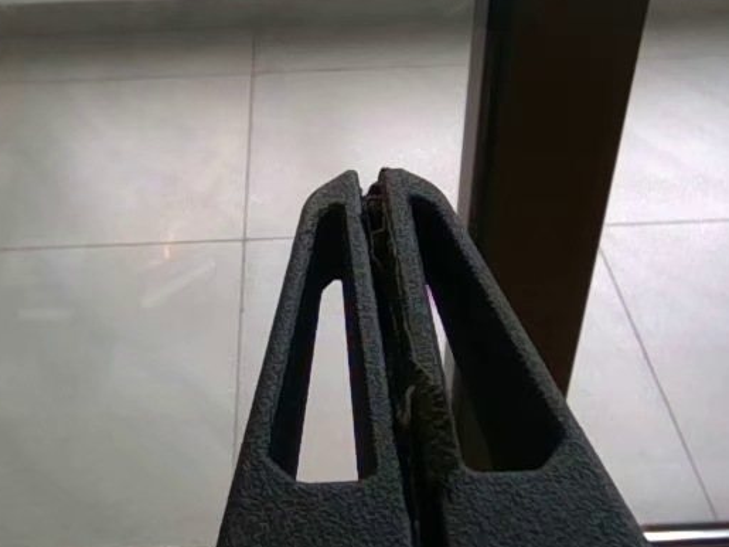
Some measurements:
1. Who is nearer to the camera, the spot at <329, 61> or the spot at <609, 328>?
the spot at <609, 328>
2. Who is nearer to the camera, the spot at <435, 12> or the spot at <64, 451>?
the spot at <64, 451>
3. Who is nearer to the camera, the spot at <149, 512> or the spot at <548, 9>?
the spot at <548, 9>
